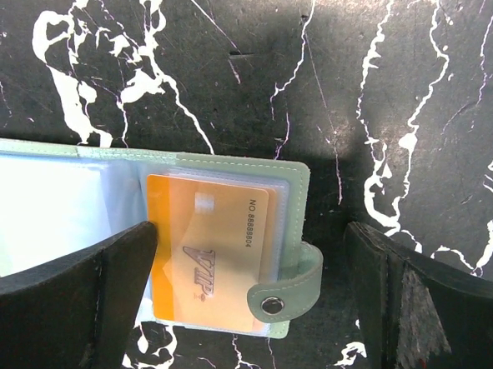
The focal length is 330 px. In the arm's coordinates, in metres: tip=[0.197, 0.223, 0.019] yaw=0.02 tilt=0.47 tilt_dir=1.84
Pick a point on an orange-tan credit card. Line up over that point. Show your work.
Orange-tan credit card: pixel (212, 223)
Spot straight below the gripper: (249, 228)
Offset right in the image ≈ -0.017 m
Offset up in the image ≈ 0.002 m
Image right, in the arm's axes = (cos(yaw), sin(yaw)) = (cos(0.02), sin(0.02)) = (1.000, 0.020)
Image up, in the arm's axes = (-sin(yaw), cos(yaw)) = (-0.020, 1.000)
Move = offset right × image right + offset up × image up = -0.017 × (1.000, 0.020) + 0.002 × (-0.020, 1.000) = (-0.017, 0.002) m
Target = tip + move = (0.197, 0.223) + (-0.017, 0.002) = (0.180, 0.225) m
Distance to move = √((-0.017)² + 0.002²) = 0.017 m
Lined up before the move (within 0.02 m)? 0.017 < 0.02, so yes
